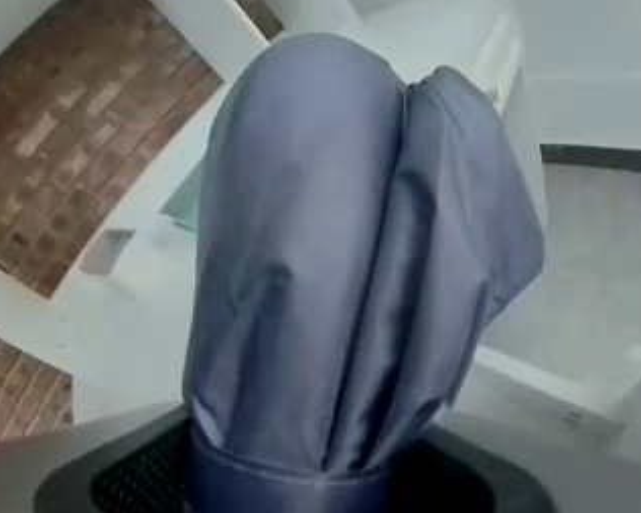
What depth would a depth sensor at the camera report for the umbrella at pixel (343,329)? About 0.066 metres
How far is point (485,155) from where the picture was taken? About 0.073 metres
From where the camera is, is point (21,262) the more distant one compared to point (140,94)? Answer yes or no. No
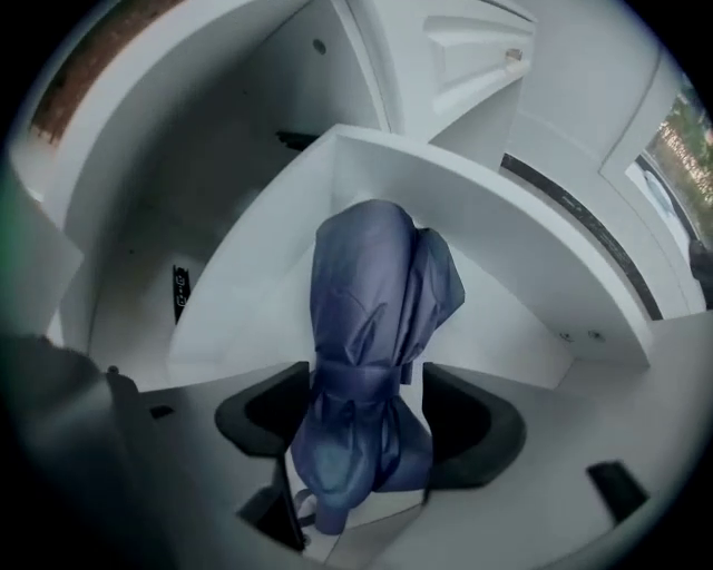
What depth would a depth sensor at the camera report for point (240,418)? About 0.044 metres
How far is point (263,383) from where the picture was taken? About 0.068 metres
